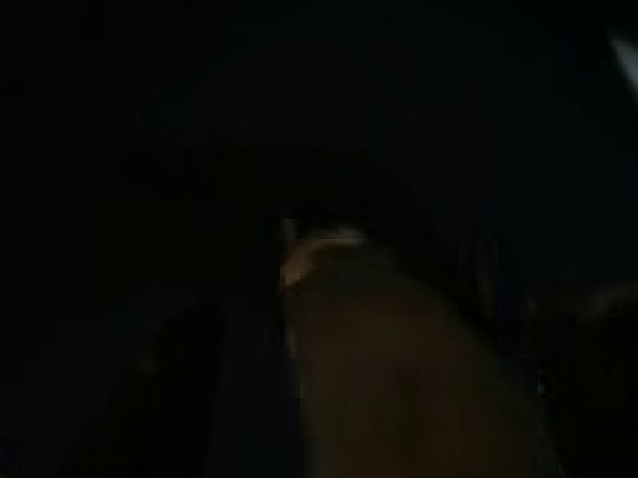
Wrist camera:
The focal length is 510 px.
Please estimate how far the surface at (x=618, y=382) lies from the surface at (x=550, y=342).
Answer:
Around 0.018 m.
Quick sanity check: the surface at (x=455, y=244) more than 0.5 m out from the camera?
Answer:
Yes.
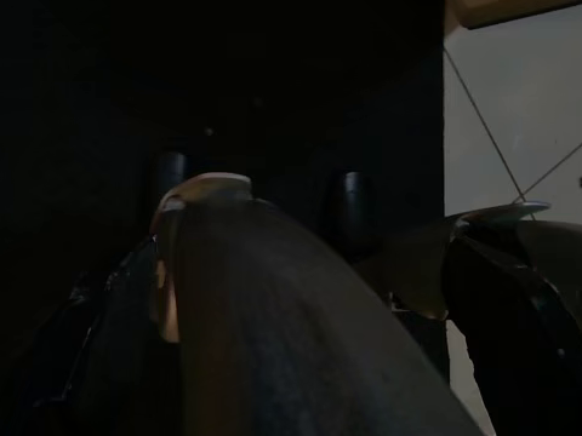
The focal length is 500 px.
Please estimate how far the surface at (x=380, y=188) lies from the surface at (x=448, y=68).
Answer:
Around 0.206 m.
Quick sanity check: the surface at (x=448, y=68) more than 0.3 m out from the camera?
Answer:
Yes.
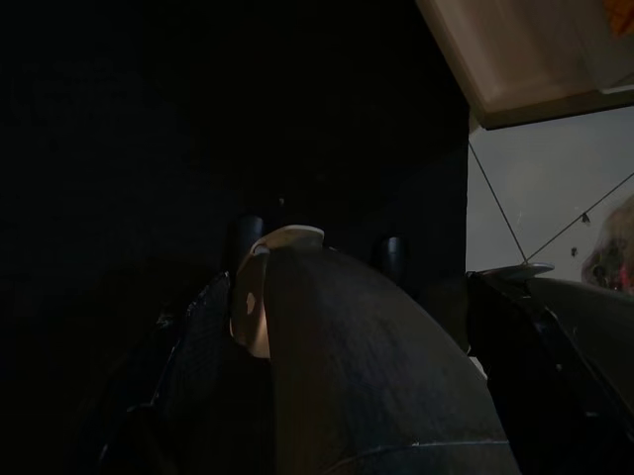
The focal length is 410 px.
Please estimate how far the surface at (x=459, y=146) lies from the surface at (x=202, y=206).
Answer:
Around 0.454 m.
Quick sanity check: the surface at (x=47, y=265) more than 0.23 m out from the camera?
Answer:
Yes.
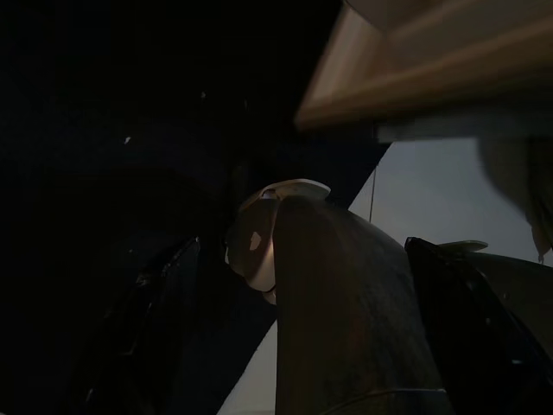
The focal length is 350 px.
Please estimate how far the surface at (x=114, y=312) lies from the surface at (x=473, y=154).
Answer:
Around 0.883 m.
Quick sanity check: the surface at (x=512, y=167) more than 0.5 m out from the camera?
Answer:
Yes.
